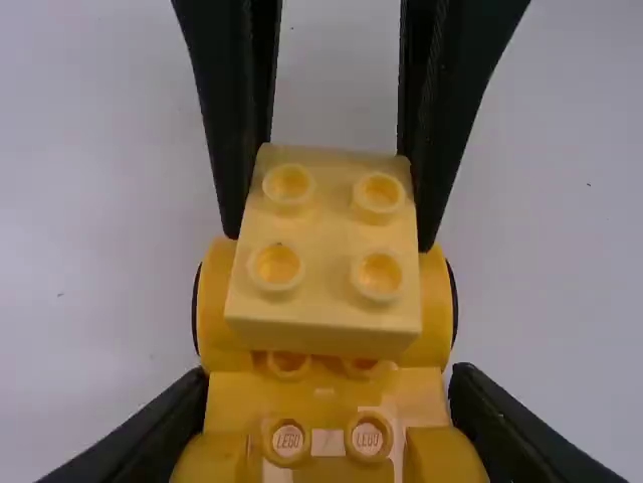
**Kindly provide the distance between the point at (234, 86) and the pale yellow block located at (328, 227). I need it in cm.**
2.9 centimeters

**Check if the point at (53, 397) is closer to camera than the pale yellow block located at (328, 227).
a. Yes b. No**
b

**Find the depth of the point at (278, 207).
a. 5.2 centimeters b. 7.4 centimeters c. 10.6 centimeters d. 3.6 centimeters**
b

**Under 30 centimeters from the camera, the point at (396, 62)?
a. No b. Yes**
b

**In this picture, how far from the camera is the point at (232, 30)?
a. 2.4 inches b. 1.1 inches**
a

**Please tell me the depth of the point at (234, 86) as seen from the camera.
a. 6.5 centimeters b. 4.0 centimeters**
a

